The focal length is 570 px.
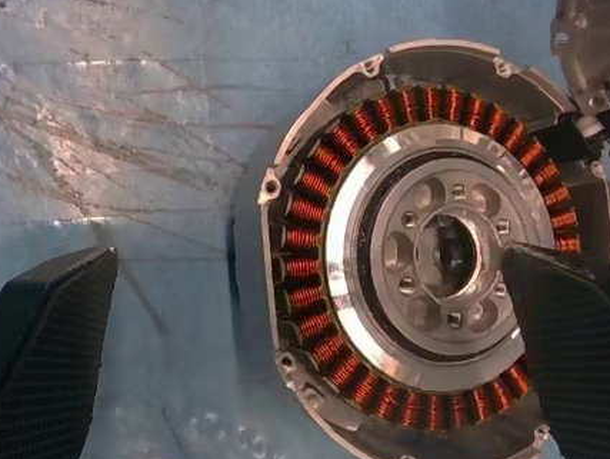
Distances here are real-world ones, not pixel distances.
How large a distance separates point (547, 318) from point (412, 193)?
0.141 feet

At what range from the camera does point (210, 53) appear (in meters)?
0.137

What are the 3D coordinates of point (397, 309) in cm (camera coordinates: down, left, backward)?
(1.7, -1.9, -12.3)

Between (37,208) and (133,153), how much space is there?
2.4cm

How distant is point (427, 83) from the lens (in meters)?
0.138

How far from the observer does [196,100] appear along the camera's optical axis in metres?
0.134

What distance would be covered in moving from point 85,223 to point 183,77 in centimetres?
4.2

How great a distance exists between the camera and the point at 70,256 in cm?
9.1

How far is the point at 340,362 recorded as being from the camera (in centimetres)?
12.0

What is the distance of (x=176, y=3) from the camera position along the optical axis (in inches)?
5.29

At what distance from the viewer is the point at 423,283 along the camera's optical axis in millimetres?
127

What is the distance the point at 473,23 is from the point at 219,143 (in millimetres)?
87

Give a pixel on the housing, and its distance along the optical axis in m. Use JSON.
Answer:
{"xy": [425, 329], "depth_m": 0.126}

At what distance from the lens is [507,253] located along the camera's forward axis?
105 mm

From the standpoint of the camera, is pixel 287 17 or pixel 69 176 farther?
pixel 287 17

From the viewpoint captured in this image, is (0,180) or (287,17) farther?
(287,17)

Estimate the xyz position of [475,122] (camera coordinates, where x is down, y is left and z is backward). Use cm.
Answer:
(-2.5, -3.9, -13.6)
